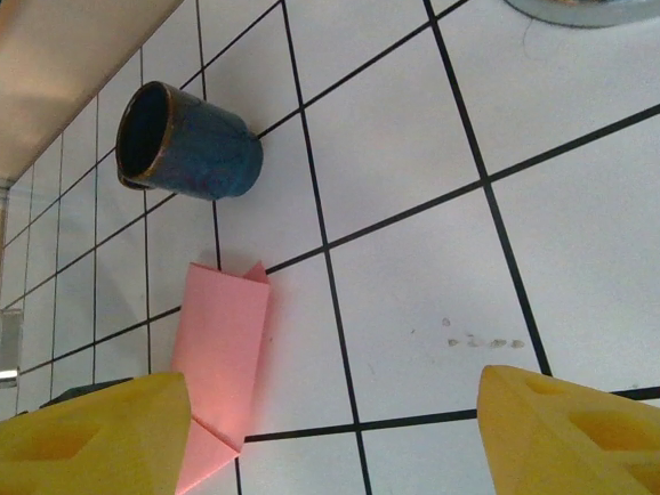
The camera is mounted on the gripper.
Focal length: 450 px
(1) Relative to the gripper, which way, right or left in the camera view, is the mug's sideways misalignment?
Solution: left
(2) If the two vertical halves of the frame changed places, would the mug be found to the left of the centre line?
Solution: no
